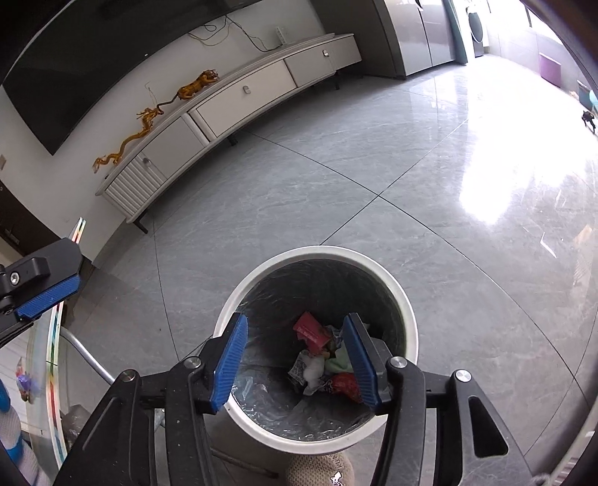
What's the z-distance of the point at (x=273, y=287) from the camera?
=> Relative to the camera, the point at (x=273, y=287) sits at a depth of 33.5 centimeters.
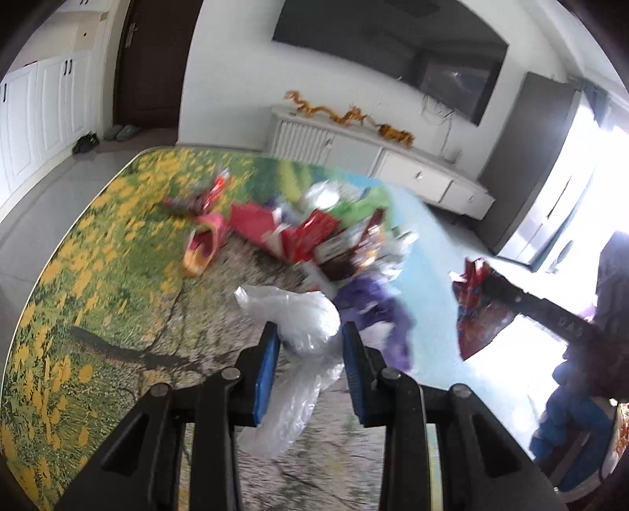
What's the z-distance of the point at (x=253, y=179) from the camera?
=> Relative to the camera, the point at (x=253, y=179) sits at a depth of 34.2 centimeters.
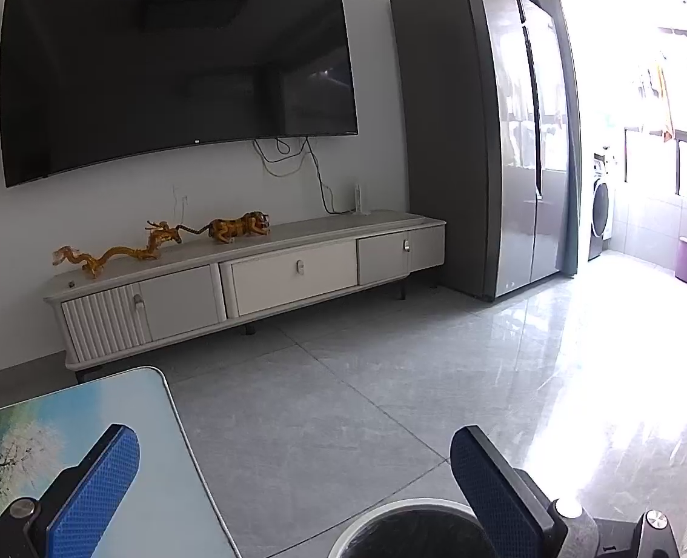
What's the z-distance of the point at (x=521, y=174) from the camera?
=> Relative to the camera, the point at (x=521, y=174) sits at a depth of 170.1 centimeters.
